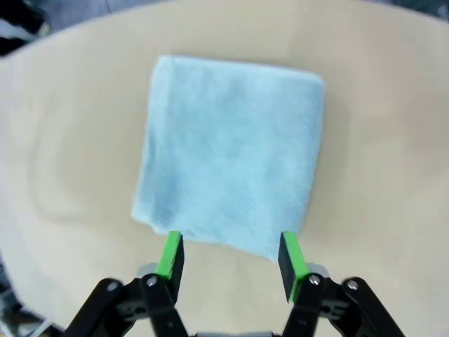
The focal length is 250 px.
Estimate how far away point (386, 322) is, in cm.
6.6
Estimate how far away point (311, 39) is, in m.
0.215
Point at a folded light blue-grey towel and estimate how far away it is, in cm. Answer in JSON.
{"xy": [231, 151], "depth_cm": 25.6}
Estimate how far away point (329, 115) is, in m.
0.229
